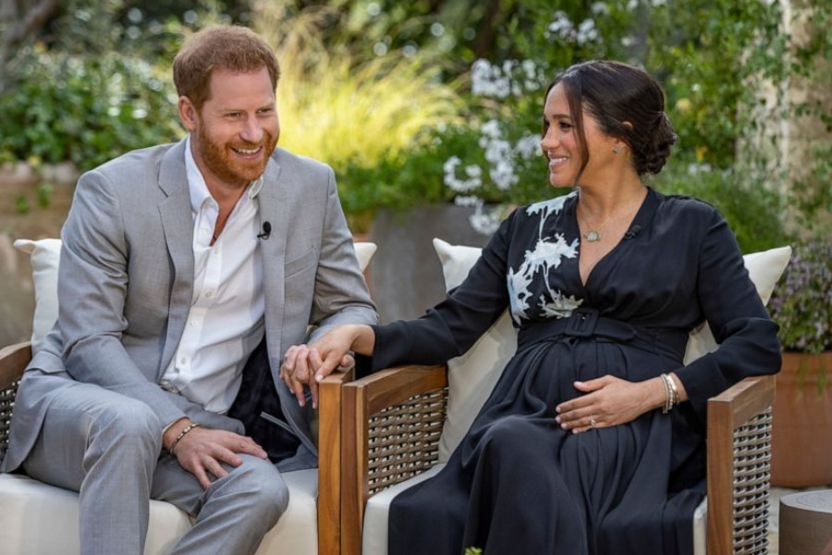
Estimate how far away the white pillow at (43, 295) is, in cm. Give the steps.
Opposite edges: (31, 239), (34, 352)
Actual span ≈ 29.8 cm
Span in pixels = √((34 − 31)² + (352 − 239)²) = 113 px
Focal length ≈ 2450 px
Depth = focal length × actual span ÷ span in pixels = 2450 × 29.8 ÷ 113 = 646.1 cm
